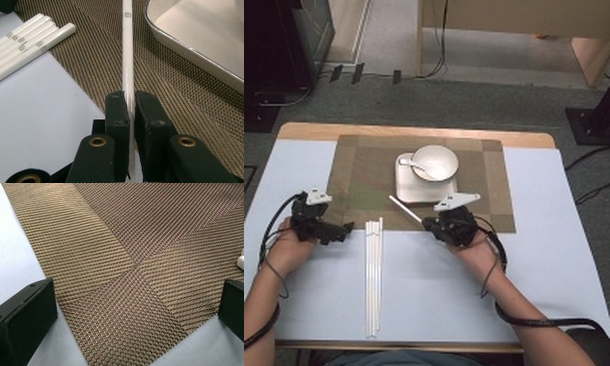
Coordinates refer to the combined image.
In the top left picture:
Which lies at a shorter distance from the camera: the point at 210,5 or the pale blue table cover at 19,139? -> the pale blue table cover at 19,139
How far away does the brown woven placemat at 101,57 sit from the point where this was shot (mm)? -> 165mm
Report the depth value at the point at 222,90. I need it in mm. -> 146mm
closer one? the point at 211,107 / the point at 114,38 -> the point at 211,107
